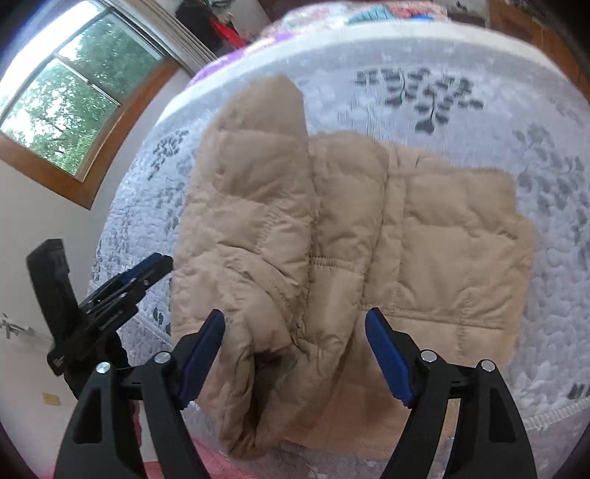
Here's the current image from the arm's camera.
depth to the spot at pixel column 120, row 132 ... 108.4 centimetres
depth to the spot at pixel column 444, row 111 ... 19.3 centimetres
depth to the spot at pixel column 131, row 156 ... 120.1 centimetres
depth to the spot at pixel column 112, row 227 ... 53.5 centimetres
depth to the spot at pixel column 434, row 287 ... 12.5 centimetres
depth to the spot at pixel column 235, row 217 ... 14.8 centimetres
